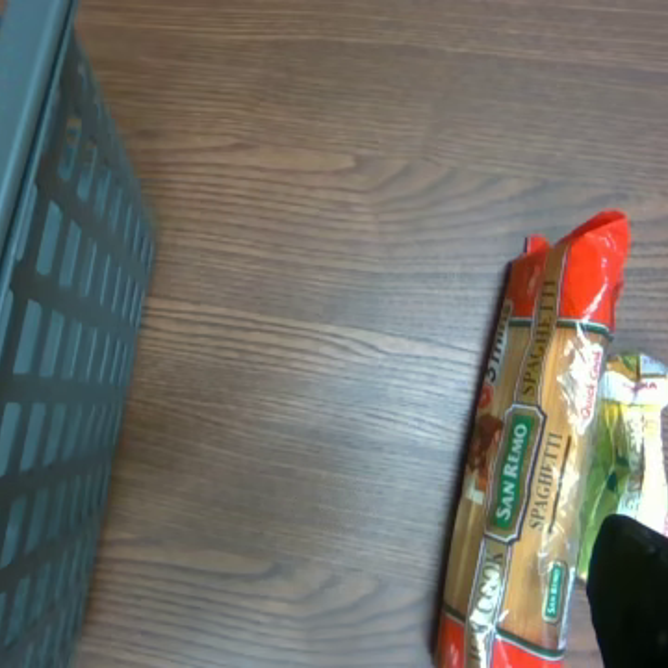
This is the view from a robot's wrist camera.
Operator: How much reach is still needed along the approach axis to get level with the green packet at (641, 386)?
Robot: 226 mm.
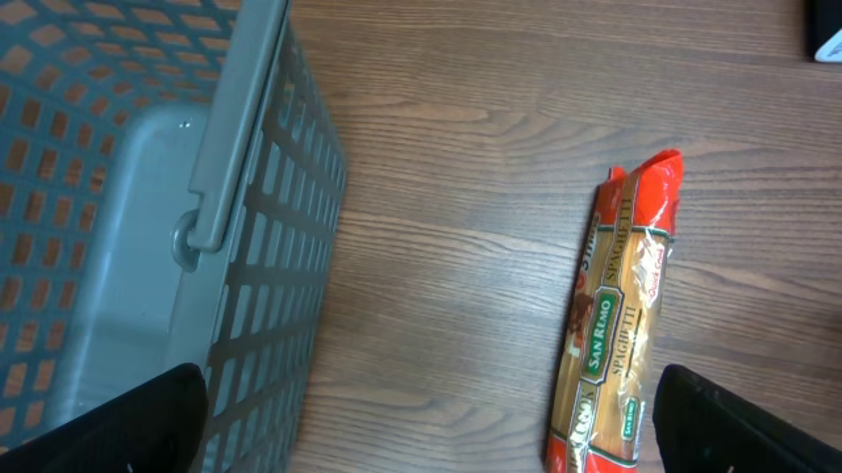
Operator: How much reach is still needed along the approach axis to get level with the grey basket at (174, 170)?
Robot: 358 mm.
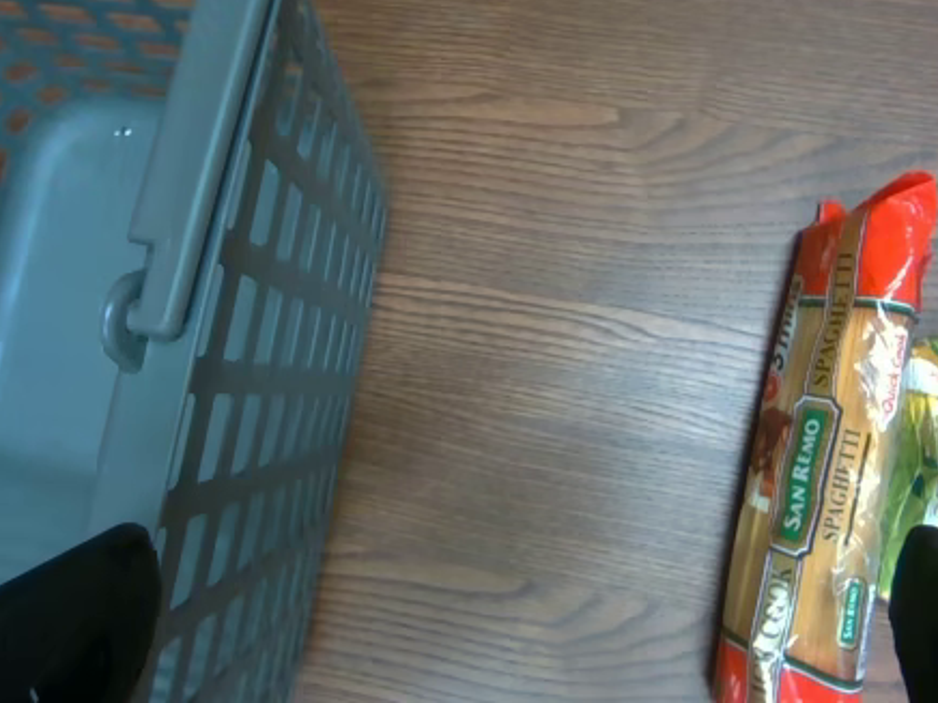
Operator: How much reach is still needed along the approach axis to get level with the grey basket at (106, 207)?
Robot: 357 mm.
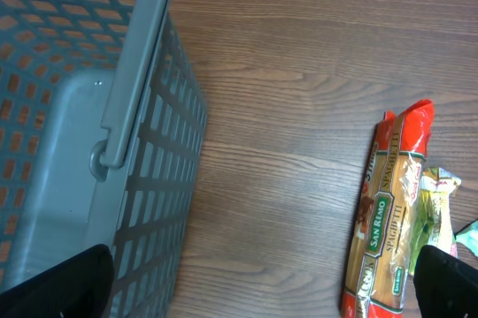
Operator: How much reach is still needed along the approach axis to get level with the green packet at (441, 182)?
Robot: 227 mm.
